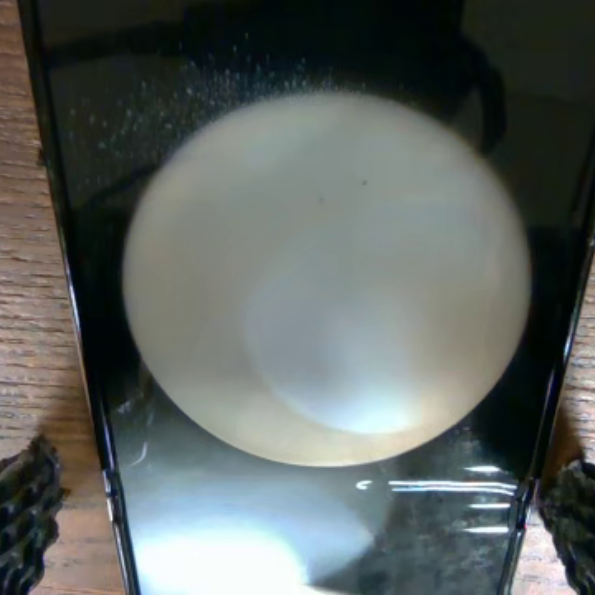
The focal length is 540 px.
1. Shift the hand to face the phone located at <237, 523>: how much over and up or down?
Left: 0.5 inches, down: 0.4 inches.
